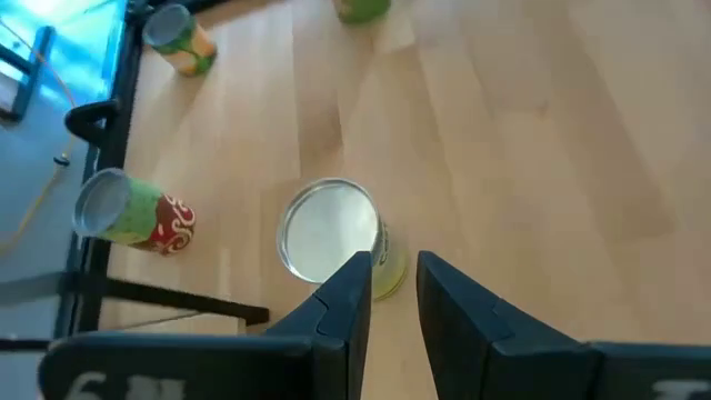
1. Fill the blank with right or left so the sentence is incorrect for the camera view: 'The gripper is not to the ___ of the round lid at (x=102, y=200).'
Right.
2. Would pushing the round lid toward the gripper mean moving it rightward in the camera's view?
Yes.
